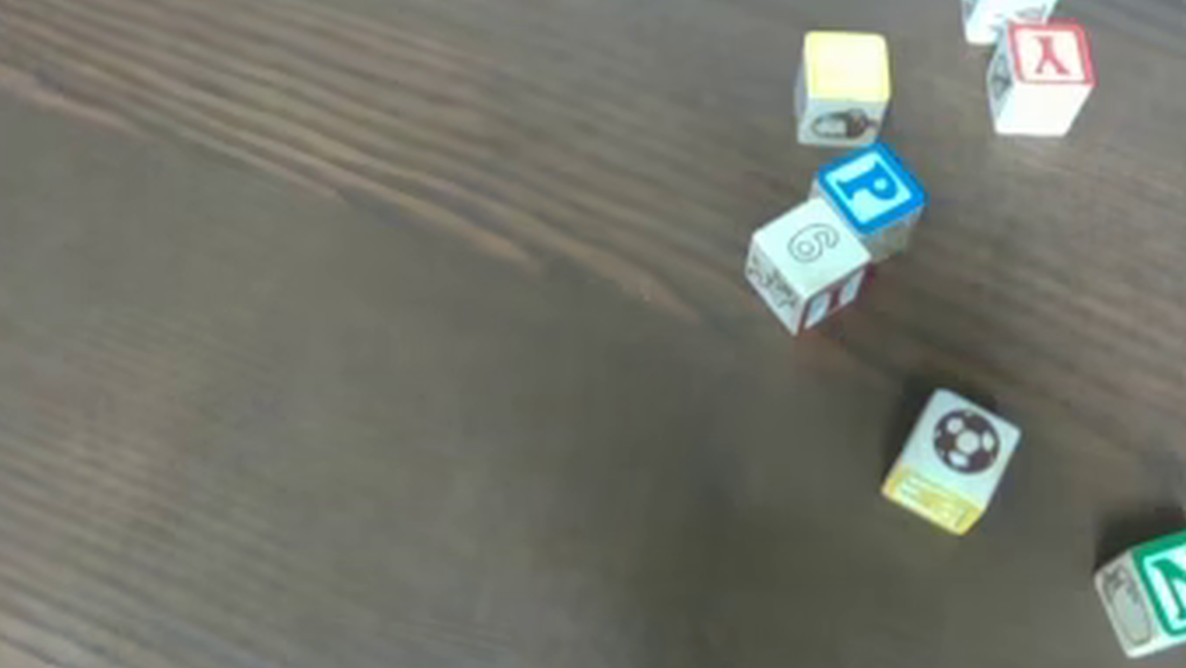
1. Can you confirm whether the pale block at pixel (956, 456) is wider than 1 centimetre?
Yes
2. Would the pale block at pixel (956, 456) have to shift to the right or to the left to be centred horizontally in the shot?
left
